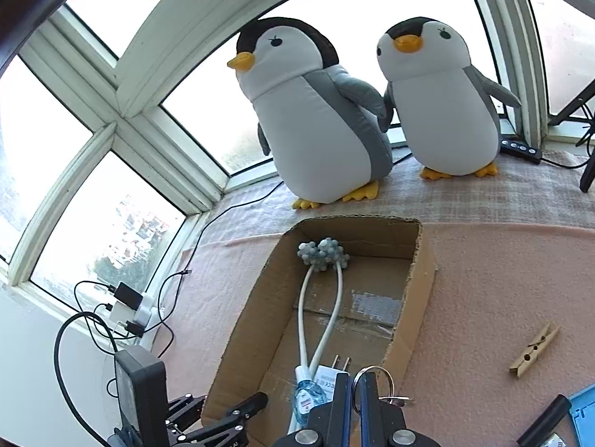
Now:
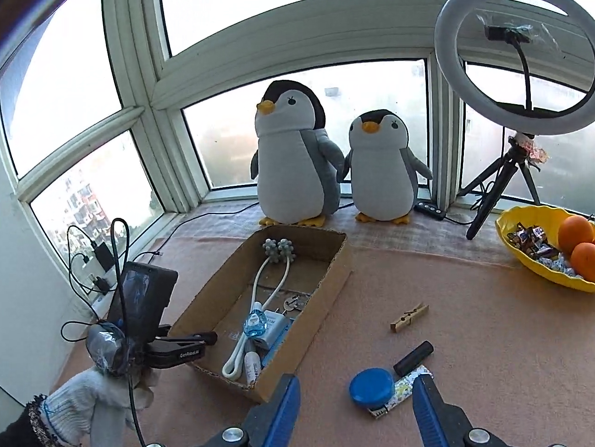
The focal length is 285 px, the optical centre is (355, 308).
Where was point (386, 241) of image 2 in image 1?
[474, 207]
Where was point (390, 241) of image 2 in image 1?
[480, 207]
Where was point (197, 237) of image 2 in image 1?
[225, 241]
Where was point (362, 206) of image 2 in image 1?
[426, 160]
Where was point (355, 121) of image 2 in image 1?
[382, 41]
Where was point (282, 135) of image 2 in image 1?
[280, 89]
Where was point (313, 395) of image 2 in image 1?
out of view
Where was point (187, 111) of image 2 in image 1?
[166, 103]
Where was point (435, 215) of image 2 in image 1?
[528, 156]
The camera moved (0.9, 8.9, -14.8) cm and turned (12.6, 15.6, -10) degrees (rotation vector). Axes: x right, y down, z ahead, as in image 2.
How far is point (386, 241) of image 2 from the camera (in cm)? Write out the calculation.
In image 1: (474, 207)
Lens distortion: too large to triangulate
Depth: about 48.7 cm
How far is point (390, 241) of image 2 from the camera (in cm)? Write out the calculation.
In image 1: (480, 207)
Lens distortion: too large to triangulate
Depth: about 48.6 cm
